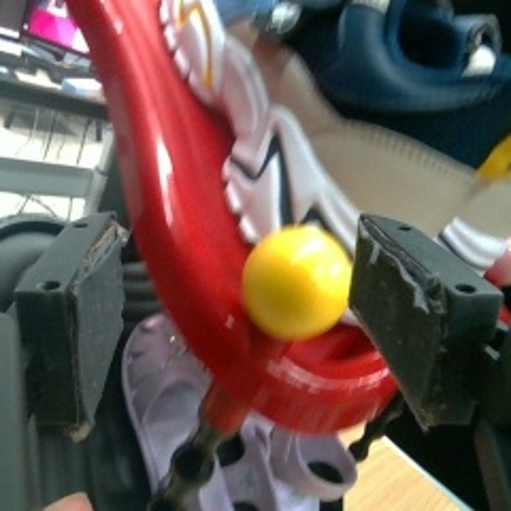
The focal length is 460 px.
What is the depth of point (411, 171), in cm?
15.4
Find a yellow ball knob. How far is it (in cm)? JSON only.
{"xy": [297, 282], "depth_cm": 12.5}
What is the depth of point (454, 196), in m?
0.16
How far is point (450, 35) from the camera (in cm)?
15.9
